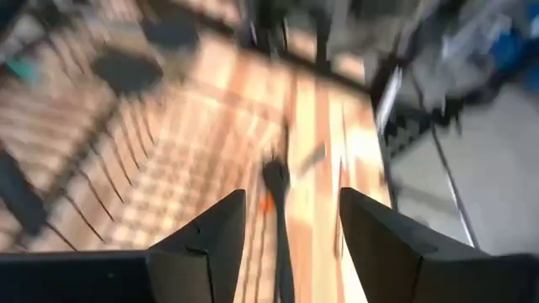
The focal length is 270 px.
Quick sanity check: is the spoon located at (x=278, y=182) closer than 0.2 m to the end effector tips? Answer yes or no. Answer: no
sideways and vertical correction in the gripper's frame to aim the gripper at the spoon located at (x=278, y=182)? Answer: right by 0.001 m, down by 0.164 m
